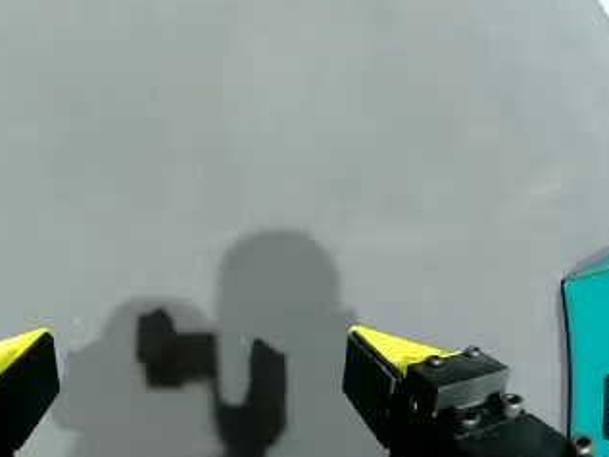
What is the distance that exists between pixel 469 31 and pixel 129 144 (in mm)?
316

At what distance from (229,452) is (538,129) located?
0.353 meters

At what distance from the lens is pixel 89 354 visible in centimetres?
20.7

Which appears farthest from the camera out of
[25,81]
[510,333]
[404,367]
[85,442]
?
[510,333]

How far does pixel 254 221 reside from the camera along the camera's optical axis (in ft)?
0.812

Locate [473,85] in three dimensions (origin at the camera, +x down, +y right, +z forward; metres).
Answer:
(-0.115, 0.151, 0.314)

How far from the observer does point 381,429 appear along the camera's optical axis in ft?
0.296

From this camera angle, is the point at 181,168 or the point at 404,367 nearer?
the point at 404,367

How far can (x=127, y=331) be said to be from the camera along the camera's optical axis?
21.6 cm

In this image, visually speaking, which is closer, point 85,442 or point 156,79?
point 85,442

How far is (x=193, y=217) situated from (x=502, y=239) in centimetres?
22.6

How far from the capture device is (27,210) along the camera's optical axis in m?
0.214

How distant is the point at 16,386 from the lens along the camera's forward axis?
0.069 metres

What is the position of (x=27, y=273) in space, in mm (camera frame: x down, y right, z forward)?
(32, -166, 207)

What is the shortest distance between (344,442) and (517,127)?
28.0 cm

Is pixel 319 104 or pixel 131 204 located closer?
pixel 131 204

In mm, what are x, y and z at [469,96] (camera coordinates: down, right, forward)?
(-103, 143, 310)

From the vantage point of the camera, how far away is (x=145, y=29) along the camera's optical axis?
0.260m

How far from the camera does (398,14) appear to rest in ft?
1.032

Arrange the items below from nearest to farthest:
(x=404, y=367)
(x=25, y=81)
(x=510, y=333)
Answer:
(x=404, y=367)
(x=25, y=81)
(x=510, y=333)

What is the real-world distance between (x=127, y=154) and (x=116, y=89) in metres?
0.052

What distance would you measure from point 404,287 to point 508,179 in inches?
5.15

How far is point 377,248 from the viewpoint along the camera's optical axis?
0.860 ft
